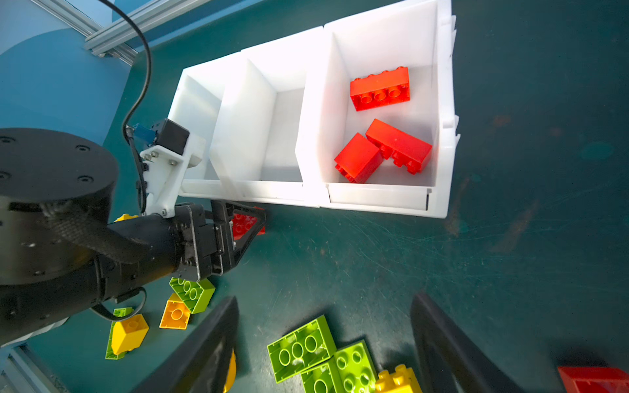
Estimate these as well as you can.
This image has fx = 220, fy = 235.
If the gripper traveled in a straight line from the camera to each object, which trip would be shorter, the green brick at (306, 347) or the yellow lego at (129, 329)?
the green brick
If a card slides sideways across the lens and the studs-up red brick at (383, 89) is still visible after the yellow lego at (129, 329) is hidden, which side did the card come from, right or left?
left
In the camera view, is neither 'the gripper is right of the yellow lego at (129, 329)' nor 'the yellow lego at (129, 329) is left of the gripper' false?
yes
Turning the photo 90 degrees so its left edge becomes the bottom, would the studs-up red brick at (383, 89) be below or above the gripper?
above
If this photo were converted to a disparity image with closer points shown lighter, which would be lighter, the yellow lego at (129, 329) or the green brick at (306, 347)?
the green brick
